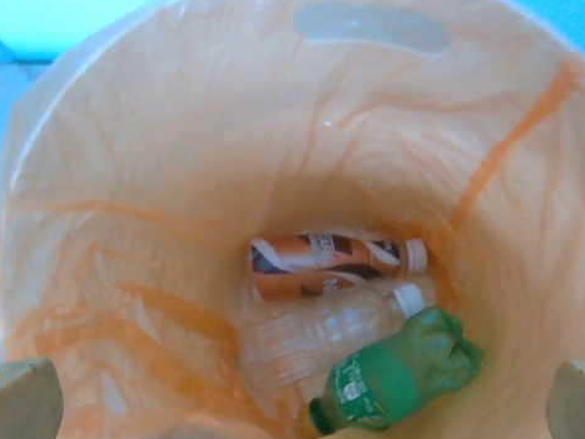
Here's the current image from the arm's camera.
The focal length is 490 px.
> Reading the image line by line, starting at the top like a page of text, which of the brown-labelled bottle at pixel [315, 265] or the green bottle at pixel [397, 374] comes later?
The green bottle
> In standard image coordinates, where y grows downward, which of the green bottle at pixel [397, 374] or the brown-labelled bottle at pixel [315, 265] has the smaller y value?
The brown-labelled bottle
